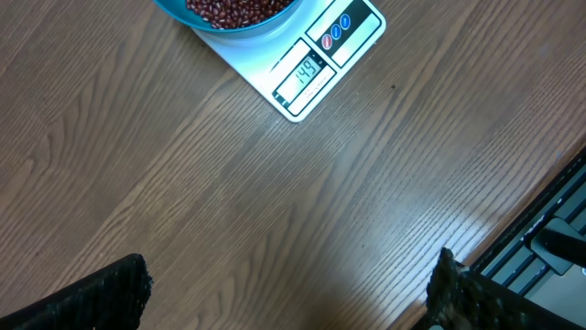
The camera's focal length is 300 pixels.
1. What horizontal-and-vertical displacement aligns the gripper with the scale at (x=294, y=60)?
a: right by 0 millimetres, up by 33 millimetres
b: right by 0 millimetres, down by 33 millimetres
a
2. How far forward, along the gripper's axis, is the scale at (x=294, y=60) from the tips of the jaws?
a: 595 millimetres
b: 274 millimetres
b
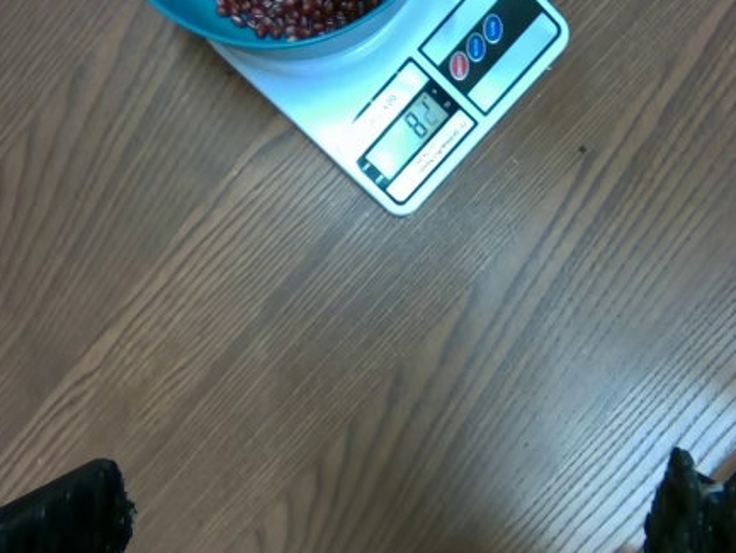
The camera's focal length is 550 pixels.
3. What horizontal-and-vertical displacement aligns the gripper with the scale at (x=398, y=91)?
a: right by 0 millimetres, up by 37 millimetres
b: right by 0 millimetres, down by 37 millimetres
a
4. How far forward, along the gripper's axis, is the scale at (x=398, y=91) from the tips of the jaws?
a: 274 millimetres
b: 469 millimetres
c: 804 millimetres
a
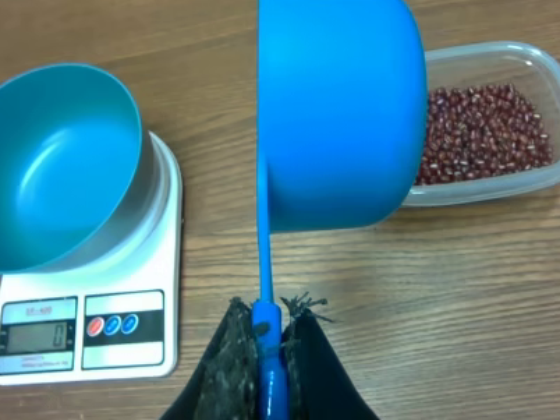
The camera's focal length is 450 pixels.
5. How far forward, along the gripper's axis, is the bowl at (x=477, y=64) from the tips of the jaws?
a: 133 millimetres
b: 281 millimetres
b
